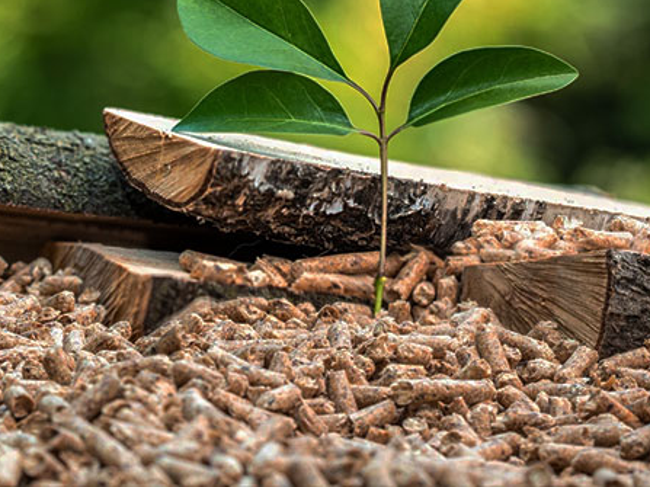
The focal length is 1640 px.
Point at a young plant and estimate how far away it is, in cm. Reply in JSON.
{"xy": [406, 23], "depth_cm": 51.5}
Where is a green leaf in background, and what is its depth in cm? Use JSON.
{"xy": [268, 106], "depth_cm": 51.4}
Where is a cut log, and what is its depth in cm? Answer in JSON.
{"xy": [3, 188], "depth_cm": 55.7}
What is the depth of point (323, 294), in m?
0.521
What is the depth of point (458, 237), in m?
0.546
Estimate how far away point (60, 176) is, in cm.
57.4
